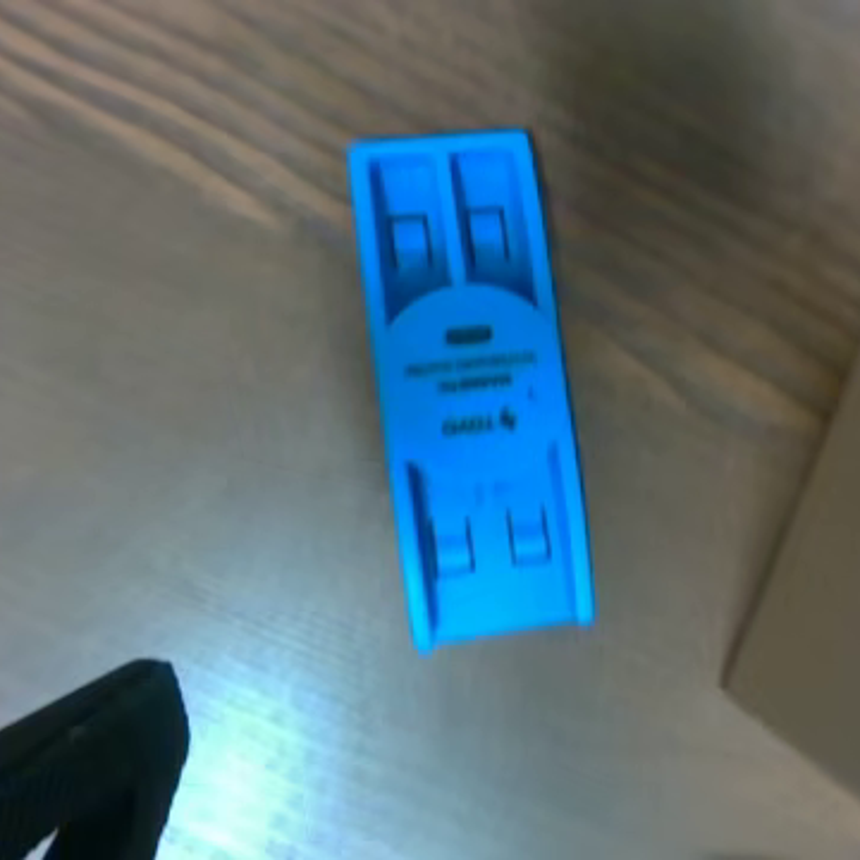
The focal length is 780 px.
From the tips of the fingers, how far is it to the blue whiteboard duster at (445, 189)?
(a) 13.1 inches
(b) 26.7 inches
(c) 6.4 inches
c
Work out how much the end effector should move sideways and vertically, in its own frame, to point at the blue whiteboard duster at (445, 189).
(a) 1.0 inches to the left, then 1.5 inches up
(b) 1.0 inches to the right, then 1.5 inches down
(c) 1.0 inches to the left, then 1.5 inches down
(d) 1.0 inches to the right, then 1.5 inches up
a
